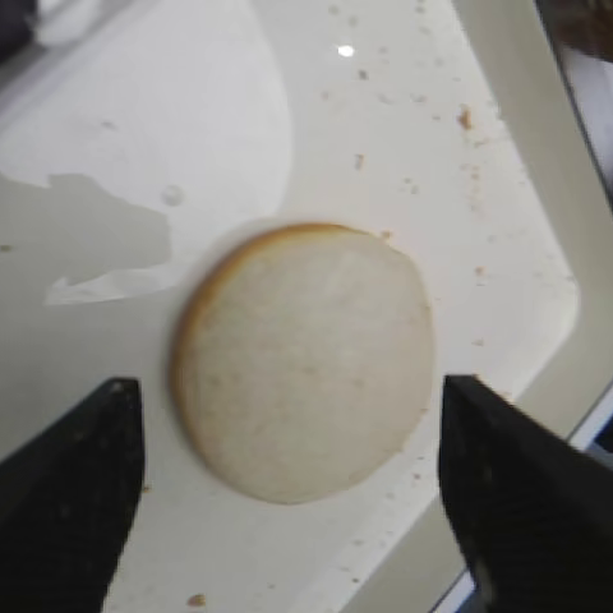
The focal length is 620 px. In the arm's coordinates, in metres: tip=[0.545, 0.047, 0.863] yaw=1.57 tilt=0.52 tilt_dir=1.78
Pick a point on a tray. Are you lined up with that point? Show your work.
Tray: at (45, 256)
Going straight down, the gripper lands at: (167, 316)
Error right in the picture: about -0.031 m
Error up in the picture: about 0.022 m
Picture right, in the arm's axes = (cos(yaw), sin(yaw)) = (cos(1.57), sin(1.57)) = (0.001, 1.000)
Picture up, in the arm's axes = (-sin(yaw), cos(yaw)) = (-1.000, 0.001)
Move = error right * picture right + error up * picture up = -0.031 * (0.001, 1.000) + 0.022 * (-1.000, 0.001) = (-0.022, -0.031) m
Goal = tip + move = (0.545, 0.047) + (-0.022, -0.031) = (0.523, 0.016) m
Length of the move = sqrt((-0.022)^2 + (-0.031)^2) = 0.038 m
Lined up (within 0.02 m)? 0.038 >= 0.02, so no
